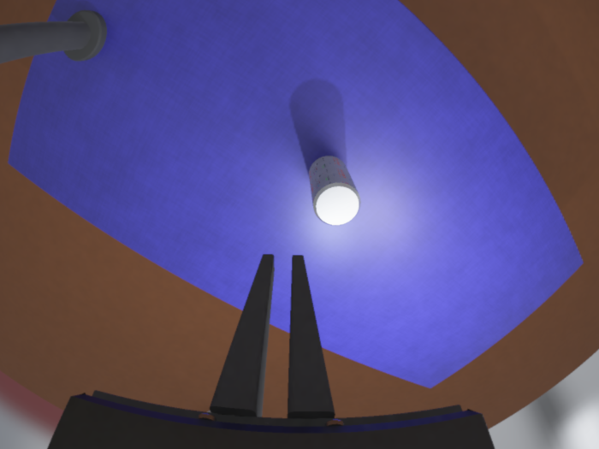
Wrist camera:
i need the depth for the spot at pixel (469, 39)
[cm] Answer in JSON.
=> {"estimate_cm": 97.3}
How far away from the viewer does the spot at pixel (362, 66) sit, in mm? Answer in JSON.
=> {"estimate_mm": 433}
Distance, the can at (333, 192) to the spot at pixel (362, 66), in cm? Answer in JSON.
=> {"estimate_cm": 20.9}
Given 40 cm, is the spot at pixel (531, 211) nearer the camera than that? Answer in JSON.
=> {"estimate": false}
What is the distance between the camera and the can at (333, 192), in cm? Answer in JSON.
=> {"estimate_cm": 40.9}
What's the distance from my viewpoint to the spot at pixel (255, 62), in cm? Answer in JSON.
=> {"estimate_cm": 42.7}
